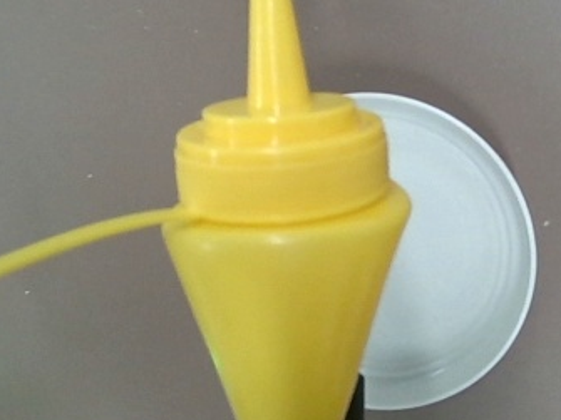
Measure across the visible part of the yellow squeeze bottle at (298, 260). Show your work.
Physical span ≈ 3.2 cm
Endpoints: (165, 229), (382, 281)
Span in pixels = sqrt((382 - 165)^2 + (281 - 229)^2) = 223 px
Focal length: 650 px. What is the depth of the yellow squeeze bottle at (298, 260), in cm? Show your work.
Depth = focal length * physical span / span in pixels = 650 * 3.2 / 223 = 9.3 cm
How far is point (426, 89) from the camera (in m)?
0.389
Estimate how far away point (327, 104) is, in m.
0.097
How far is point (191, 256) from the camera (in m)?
0.091
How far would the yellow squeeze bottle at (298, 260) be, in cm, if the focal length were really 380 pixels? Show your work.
Depth = focal length * physical span / span in pixels = 380 * 3.2 / 223 = 5.5 cm
